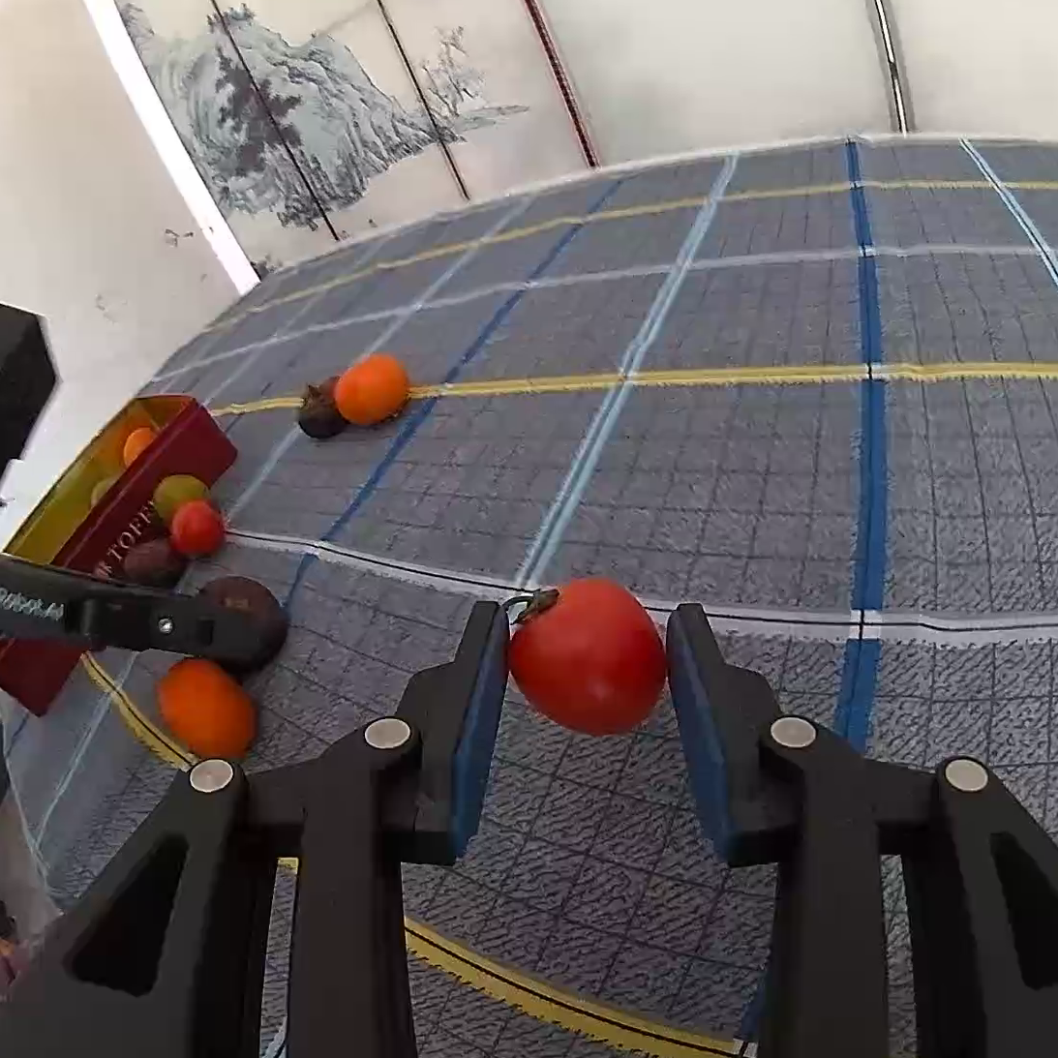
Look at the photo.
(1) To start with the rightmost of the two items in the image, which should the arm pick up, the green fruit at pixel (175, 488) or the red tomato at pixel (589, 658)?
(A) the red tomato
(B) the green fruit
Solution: A
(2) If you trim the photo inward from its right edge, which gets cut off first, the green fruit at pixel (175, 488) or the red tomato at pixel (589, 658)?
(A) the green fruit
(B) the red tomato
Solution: B
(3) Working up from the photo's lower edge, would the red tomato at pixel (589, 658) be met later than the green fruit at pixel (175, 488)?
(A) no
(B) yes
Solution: A
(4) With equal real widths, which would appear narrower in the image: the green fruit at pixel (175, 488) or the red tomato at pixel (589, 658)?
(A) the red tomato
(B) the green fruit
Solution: B
